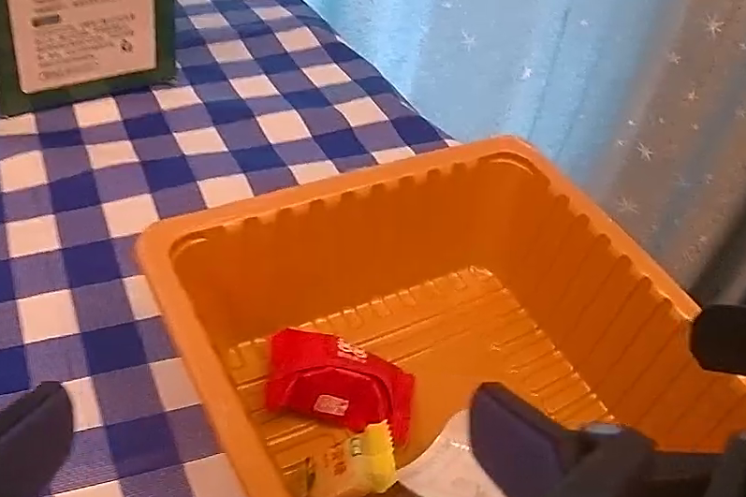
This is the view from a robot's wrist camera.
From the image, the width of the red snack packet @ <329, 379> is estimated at three centimetres.
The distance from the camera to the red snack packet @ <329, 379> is twenty-nine centimetres.
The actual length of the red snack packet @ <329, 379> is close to six centimetres.
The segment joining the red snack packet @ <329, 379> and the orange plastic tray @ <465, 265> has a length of thirteen centimetres.
